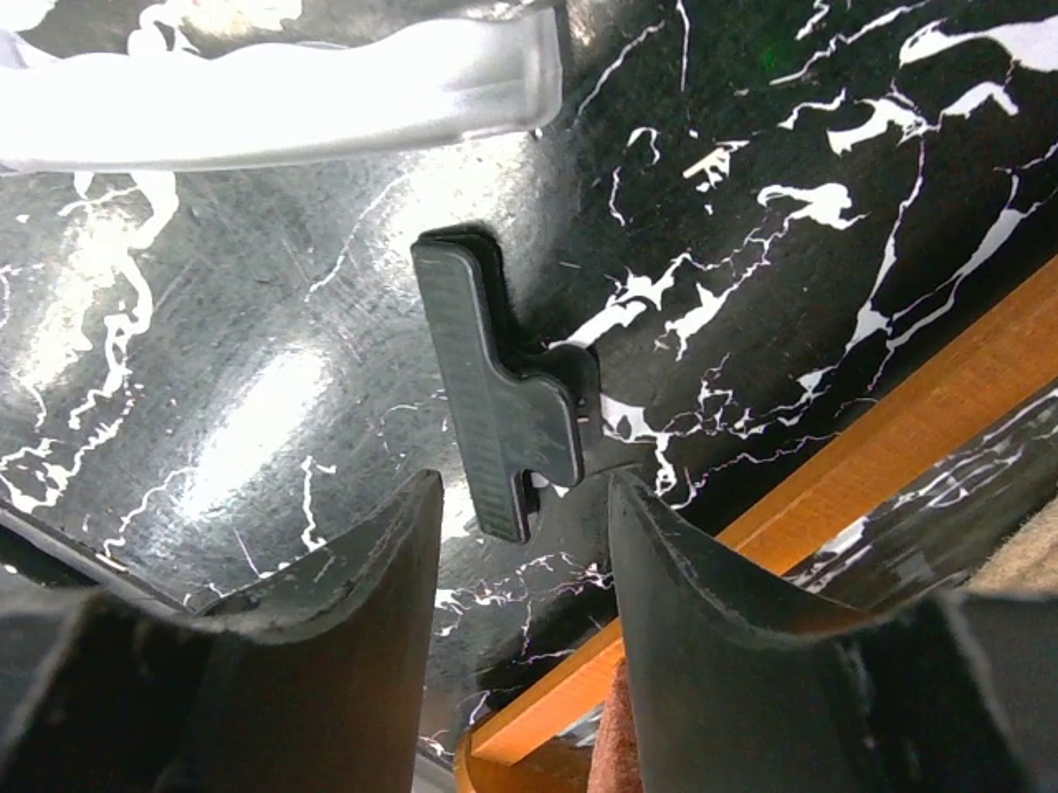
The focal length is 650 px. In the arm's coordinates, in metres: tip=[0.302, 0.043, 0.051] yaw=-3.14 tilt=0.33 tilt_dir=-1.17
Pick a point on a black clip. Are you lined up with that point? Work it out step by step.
Black clip: at (523, 408)
Spot straight below the gripper: (541, 423)
Offset right in the image ≈ -0.006 m
Offset up in the image ≈ 0.002 m
Image right, in the arm's axes = (cos(yaw), sin(yaw)) = (cos(-3.14), sin(-3.14)) = (-1.000, -0.002)
Image up, in the arm's axes = (-sin(yaw), cos(yaw)) = (0.002, -1.000)
Move = offset right × image right + offset up × image up = -0.006 × (-1.000, -0.002) + 0.002 × (0.002, -1.000) = (0.006, -0.002) m
New position = tip + move = (0.302, 0.043) + (0.006, -0.002) = (0.308, 0.041) m
Length of the move = √(0.006² + (-0.002)²) = 0.006 m
Lined up (within 0.02 m)? 0.006 < 0.02, so yes
